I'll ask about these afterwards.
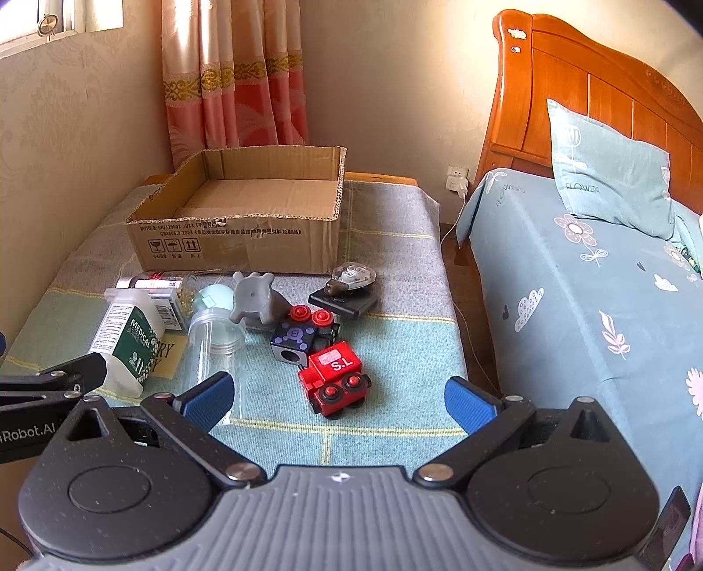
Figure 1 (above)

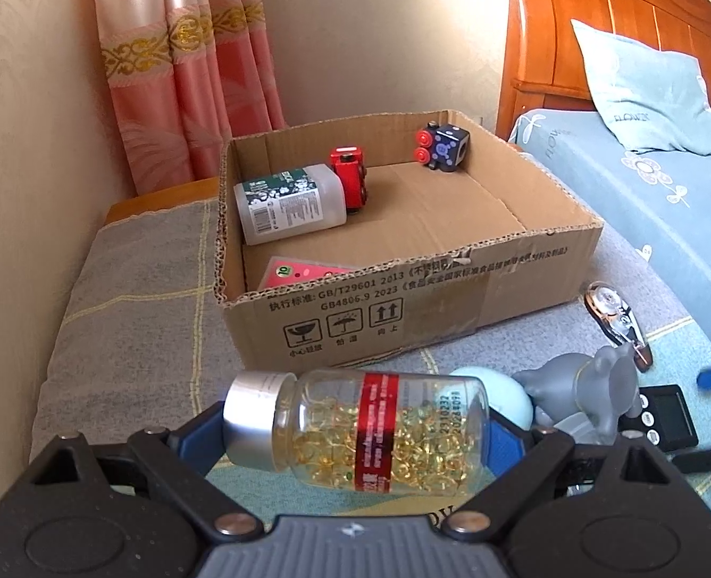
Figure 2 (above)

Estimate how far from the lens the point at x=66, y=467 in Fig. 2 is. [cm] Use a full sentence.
From where the picture was taken, the point at x=66, y=467 in Fig. 2 is about 7.0 centimetres away.
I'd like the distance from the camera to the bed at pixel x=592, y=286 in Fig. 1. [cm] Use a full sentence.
By my estimate, the bed at pixel x=592, y=286 in Fig. 1 is 55.3 centimetres from the camera.
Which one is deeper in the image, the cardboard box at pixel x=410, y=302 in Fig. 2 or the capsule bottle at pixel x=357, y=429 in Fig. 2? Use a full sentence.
Of the capsule bottle at pixel x=357, y=429 in Fig. 2 and the cardboard box at pixel x=410, y=302 in Fig. 2, the one farther from the camera is the cardboard box.
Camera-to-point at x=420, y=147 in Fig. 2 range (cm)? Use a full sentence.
By my estimate, the point at x=420, y=147 in Fig. 2 is 40.3 centimetres from the camera.
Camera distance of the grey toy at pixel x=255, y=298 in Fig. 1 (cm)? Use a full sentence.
The grey toy at pixel x=255, y=298 in Fig. 1 has a depth from the camera of 26.0 centimetres.
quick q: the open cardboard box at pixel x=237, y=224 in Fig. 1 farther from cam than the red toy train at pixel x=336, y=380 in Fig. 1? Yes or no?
yes
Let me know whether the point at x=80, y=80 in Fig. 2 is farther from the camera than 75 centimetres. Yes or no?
no
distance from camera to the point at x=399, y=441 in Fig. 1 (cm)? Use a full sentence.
Looking through the camera, the point at x=399, y=441 in Fig. 1 is about 24.0 centimetres away.
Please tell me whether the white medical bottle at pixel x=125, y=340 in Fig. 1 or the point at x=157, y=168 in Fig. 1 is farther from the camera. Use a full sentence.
Of the white medical bottle at pixel x=125, y=340 in Fig. 1 and the point at x=157, y=168 in Fig. 1, the one sitting further away is the point at x=157, y=168 in Fig. 1.
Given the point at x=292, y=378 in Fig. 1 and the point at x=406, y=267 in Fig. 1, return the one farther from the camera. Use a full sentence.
Comparing how far the point at x=292, y=378 in Fig. 1 and the point at x=406, y=267 in Fig. 1 are from the camera, the farther is the point at x=406, y=267 in Fig. 1.
